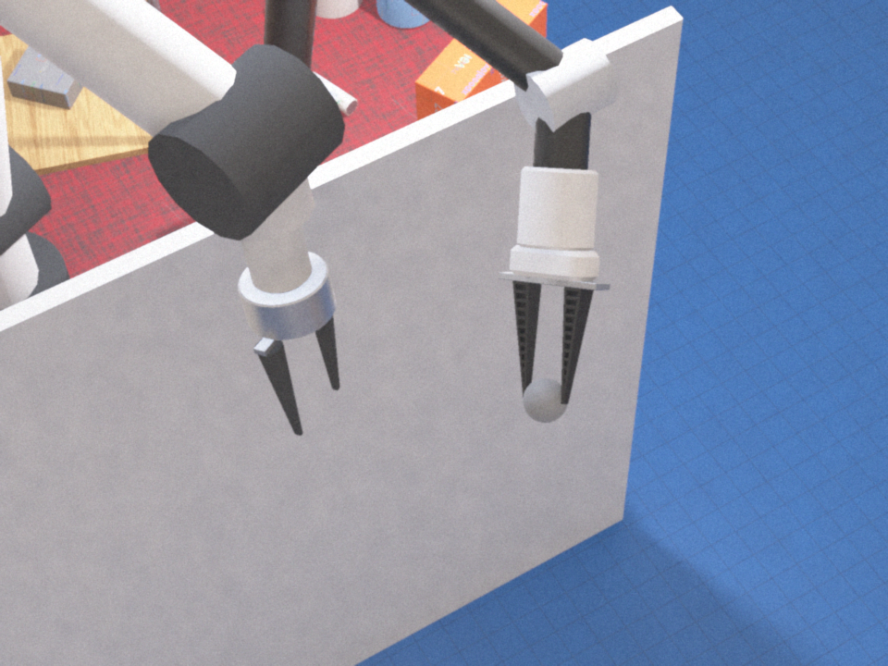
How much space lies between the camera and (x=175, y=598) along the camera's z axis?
2.050 metres

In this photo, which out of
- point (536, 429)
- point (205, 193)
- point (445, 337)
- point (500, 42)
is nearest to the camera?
point (205, 193)

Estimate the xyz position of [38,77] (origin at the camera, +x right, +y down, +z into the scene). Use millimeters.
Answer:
(-478, -301, 2057)

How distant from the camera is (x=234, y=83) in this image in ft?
4.538

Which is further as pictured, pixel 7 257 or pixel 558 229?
pixel 7 257

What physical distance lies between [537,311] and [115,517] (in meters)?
0.565

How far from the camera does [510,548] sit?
2.444 metres

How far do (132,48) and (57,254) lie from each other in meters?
0.595

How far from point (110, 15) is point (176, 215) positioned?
637 millimetres

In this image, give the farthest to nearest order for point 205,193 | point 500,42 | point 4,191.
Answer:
point 4,191 → point 500,42 → point 205,193

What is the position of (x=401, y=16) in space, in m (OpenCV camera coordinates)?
(-0.051, -0.384, 2.119)

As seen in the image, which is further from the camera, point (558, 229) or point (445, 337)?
point (445, 337)

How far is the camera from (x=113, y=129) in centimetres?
204.6

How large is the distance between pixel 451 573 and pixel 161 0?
0.859m

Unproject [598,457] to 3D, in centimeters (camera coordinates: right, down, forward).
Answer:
(21.0, 16.9, 237.7)

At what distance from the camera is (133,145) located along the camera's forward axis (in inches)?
79.95

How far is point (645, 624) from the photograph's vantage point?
248.2 centimetres

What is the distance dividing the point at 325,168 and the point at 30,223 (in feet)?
1.179

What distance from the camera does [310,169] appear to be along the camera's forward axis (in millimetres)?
1419

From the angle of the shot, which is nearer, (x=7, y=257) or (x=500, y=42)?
(x=500, y=42)

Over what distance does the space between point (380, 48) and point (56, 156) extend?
0.410m

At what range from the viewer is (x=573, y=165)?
1511mm

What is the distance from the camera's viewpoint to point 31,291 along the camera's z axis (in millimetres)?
1884
